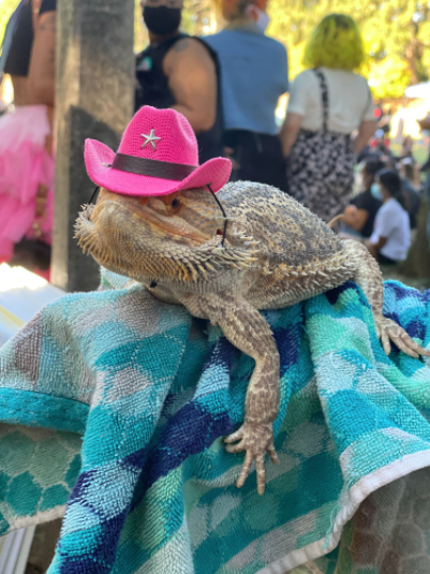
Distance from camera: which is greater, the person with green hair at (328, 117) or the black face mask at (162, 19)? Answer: the person with green hair
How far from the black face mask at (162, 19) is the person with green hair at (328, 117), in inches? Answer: 39.5 inches
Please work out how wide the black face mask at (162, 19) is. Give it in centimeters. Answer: 13.9 centimeters
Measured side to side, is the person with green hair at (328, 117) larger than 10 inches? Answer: yes
